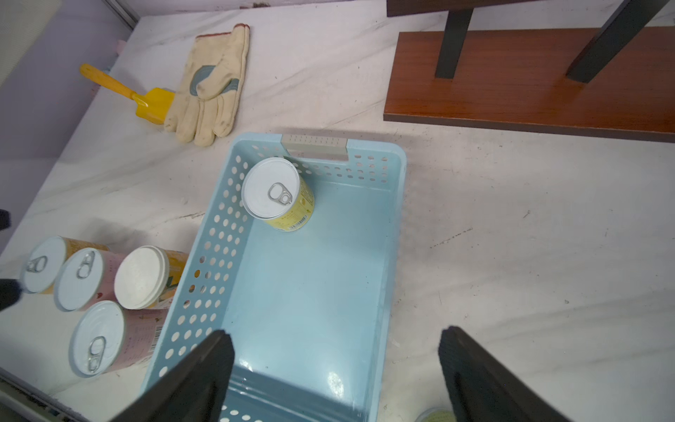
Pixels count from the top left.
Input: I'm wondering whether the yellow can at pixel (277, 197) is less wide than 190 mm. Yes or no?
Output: yes
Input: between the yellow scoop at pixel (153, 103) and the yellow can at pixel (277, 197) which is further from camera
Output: It's the yellow scoop.
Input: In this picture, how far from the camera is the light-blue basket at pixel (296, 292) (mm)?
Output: The depth is 299 mm.
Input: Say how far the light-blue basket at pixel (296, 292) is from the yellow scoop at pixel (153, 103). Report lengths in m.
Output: About 0.456 m, straight-line.
